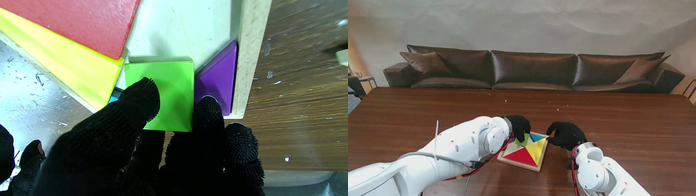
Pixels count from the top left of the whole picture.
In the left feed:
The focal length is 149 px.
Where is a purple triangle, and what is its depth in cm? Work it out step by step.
Pixel: (218, 79)
Endpoints: (196, 74), (235, 78)
Size in pixels = sqrt((235 - 196)^2 + (78 - 74)^2) = 39 px
Physical size ≈ 2.5 cm
Depth = focal length * physical size / size in pixels = 149 * 2.5 / 39 = 9.6 cm
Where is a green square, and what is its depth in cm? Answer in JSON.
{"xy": [166, 90], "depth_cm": 10.8}
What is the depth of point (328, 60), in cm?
8.4
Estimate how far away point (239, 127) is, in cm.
9.3
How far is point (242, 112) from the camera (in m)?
0.123
